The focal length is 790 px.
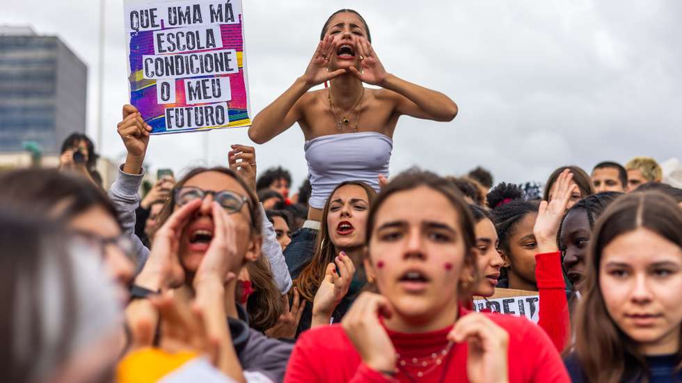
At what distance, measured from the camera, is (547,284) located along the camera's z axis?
3.99 meters

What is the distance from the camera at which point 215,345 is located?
2.34 meters

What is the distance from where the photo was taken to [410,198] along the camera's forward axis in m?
2.86

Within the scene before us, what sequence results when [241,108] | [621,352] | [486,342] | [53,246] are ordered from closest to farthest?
[53,246], [486,342], [621,352], [241,108]

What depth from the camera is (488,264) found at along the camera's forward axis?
4.78m

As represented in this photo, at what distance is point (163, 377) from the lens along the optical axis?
2096 millimetres

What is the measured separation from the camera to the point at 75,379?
4.02ft

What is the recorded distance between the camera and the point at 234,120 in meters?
5.15

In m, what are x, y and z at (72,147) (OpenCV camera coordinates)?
(-2.53, -0.42, 7.45)

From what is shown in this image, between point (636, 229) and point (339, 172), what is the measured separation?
2.58 meters

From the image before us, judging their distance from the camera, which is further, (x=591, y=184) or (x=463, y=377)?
(x=591, y=184)

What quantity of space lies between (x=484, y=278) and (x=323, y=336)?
183cm

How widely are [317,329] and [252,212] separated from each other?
0.85m

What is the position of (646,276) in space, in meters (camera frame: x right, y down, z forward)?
(1.14, 0.31, 2.96)

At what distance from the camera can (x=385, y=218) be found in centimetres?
283

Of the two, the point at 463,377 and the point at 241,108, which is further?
the point at 241,108

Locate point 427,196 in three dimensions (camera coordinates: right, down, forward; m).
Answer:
(0.31, 0.02, 2.87)

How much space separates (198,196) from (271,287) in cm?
121

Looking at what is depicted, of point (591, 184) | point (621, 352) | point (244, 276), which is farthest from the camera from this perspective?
point (591, 184)

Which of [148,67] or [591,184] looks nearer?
[148,67]

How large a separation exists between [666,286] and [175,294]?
6.15 feet

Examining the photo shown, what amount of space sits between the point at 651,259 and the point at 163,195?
513cm

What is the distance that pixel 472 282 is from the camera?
2992 mm
